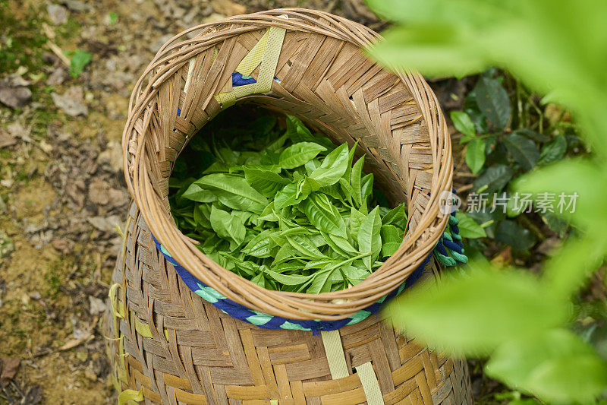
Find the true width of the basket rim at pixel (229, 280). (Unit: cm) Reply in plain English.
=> Side to side, the width of the basket rim at pixel (229, 280) is about 24.2 centimeters.
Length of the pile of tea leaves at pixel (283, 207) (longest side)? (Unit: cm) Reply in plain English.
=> Lengthwise, the pile of tea leaves at pixel (283, 207) comes in at around 21.6 centimeters.
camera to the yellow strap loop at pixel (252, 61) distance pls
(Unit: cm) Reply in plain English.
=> The depth of the yellow strap loop at pixel (252, 61) is 56.0 centimeters.
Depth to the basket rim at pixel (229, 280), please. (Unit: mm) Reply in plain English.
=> The distance between the lens and the basket rim at pixel (229, 280) is 435 millimeters.
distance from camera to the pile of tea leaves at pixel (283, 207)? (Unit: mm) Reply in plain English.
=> The depth of the pile of tea leaves at pixel (283, 207) is 576 millimeters.
